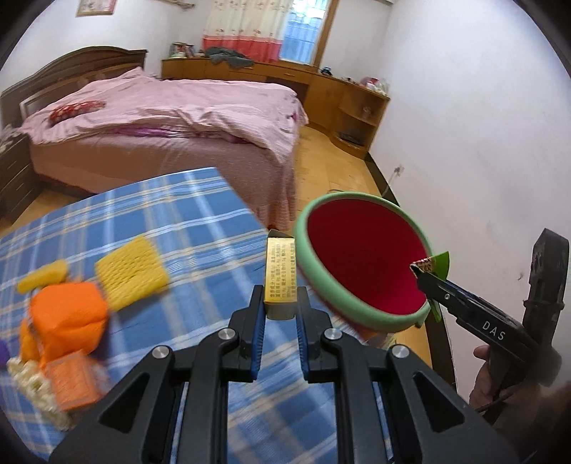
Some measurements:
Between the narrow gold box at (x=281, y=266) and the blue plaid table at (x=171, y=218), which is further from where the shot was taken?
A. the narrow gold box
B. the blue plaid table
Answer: B
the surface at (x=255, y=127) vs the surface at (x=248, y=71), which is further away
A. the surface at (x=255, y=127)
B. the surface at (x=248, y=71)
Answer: B
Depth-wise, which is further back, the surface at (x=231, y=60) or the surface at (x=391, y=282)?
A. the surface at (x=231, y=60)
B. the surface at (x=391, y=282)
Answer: A
